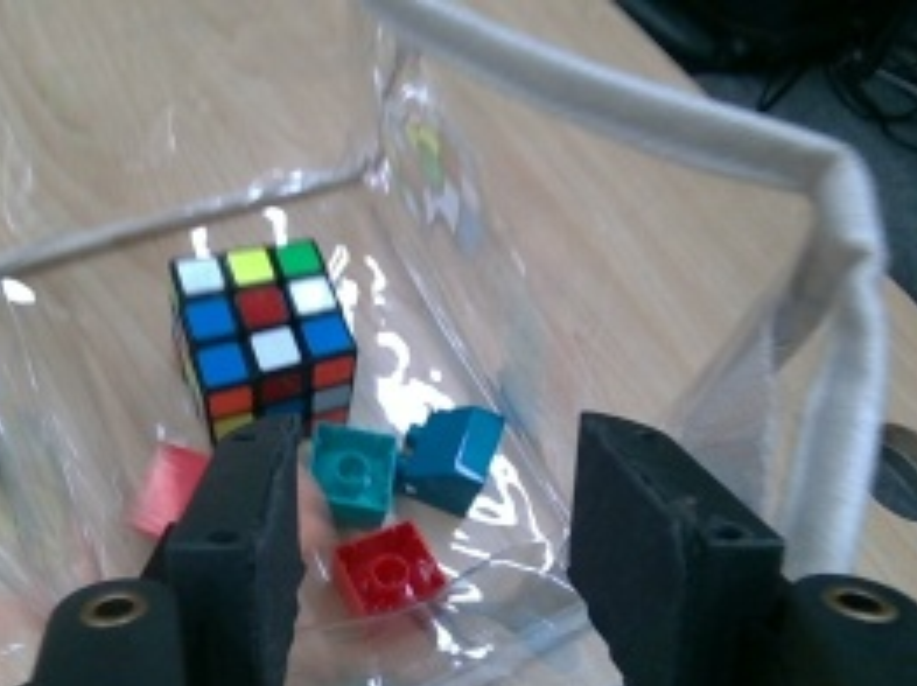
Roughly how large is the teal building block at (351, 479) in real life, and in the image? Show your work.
Real span ≈ 3.7 cm
Endpoints: (347, 526), (356, 429)
Span in pixels = sqrt((356 - 347)^2 + (526 - 429)^2) = 97 px
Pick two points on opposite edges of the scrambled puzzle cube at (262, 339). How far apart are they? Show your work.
Real span ≈ 5.7 cm
Endpoints: (181, 351), (347, 327)
Span in pixels = sqrt((347 - 181)^2 + (351 - 327)^2) = 168 px
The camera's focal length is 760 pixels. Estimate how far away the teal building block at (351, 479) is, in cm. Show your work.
Depth = focal length * real span / span in pixels = 760 * 3.7 / 97 = 29.0 cm
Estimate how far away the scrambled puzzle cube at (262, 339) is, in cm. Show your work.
Depth = focal length * real span / span in pixels = 760 * 5.7 / 168 = 25.8 cm
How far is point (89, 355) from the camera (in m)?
0.32
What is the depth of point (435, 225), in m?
0.37
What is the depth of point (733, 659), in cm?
7.3
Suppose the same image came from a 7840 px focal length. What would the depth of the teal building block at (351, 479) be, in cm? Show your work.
Depth = focal length * real span / span in pixels = 7840 * 3.7 / 97 = 299.1 cm
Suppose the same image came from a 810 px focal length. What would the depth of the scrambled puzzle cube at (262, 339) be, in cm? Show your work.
Depth = focal length * real span / span in pixels = 810 * 5.7 / 168 = 27.5 cm
